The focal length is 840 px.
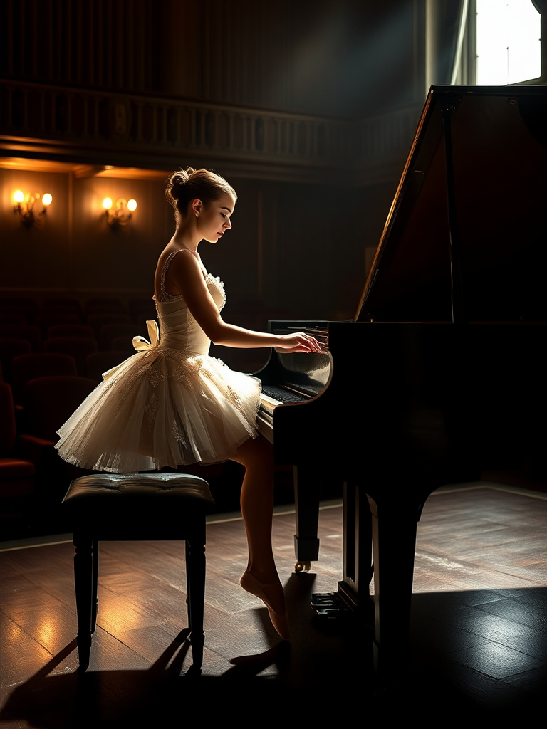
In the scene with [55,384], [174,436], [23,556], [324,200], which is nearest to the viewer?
[174,436]

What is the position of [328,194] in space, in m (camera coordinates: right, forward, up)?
(0.85, 12.88, 2.61)

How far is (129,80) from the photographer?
38.0 feet

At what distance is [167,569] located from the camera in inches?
143

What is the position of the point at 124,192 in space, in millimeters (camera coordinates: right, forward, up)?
(-2064, 11594, 2379)

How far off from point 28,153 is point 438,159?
8263 mm

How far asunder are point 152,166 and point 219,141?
998 millimetres

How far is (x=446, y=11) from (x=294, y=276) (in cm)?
446

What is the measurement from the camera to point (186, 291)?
267 cm

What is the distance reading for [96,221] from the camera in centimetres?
1155

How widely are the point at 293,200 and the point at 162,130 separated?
282cm

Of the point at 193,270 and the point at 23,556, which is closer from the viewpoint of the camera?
the point at 193,270

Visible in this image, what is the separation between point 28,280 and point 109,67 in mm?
3127

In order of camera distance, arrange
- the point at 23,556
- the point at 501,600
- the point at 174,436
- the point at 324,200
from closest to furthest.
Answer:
the point at 174,436 → the point at 501,600 → the point at 23,556 → the point at 324,200

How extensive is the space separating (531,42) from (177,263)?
8269mm

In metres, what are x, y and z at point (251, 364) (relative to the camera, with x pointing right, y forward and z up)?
(-0.16, 6.18, 0.00)

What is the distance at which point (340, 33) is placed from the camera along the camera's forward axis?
1231 cm

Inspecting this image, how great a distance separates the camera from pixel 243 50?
12.2 meters

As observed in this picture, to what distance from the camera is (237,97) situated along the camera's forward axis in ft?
40.2

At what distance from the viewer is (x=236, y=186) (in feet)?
40.4

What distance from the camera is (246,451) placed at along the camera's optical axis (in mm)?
2703

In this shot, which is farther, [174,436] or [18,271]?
[18,271]

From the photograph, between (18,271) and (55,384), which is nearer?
(55,384)
